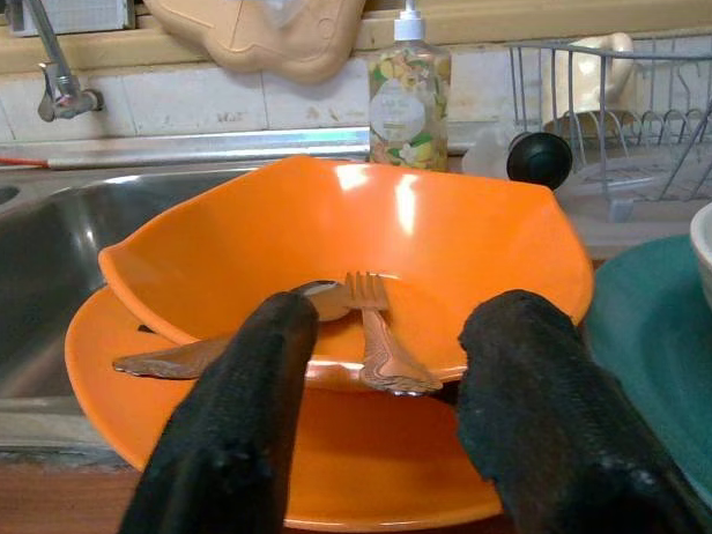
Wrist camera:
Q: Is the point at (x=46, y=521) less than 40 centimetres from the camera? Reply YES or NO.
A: YES
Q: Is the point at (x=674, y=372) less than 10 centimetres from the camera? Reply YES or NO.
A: NO
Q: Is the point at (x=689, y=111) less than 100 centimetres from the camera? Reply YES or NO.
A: YES
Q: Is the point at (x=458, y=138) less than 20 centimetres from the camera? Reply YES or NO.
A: NO
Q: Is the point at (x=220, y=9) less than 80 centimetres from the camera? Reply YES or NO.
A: YES
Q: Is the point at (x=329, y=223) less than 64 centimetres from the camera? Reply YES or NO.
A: YES
